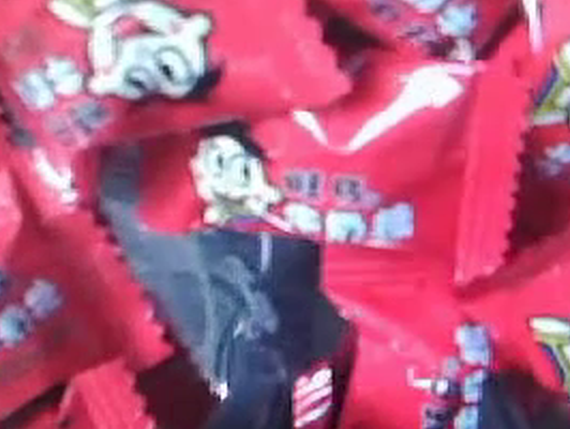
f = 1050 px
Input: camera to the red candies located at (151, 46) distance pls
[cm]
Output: 10.0 centimeters
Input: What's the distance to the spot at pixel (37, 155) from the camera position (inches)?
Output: 5.0 inches
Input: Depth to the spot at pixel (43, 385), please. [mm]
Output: 126 millimeters
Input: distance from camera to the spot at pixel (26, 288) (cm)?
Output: 12.6 centimeters
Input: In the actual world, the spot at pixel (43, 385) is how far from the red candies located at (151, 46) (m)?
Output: 0.046 meters
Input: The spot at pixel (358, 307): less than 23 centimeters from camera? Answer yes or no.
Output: yes
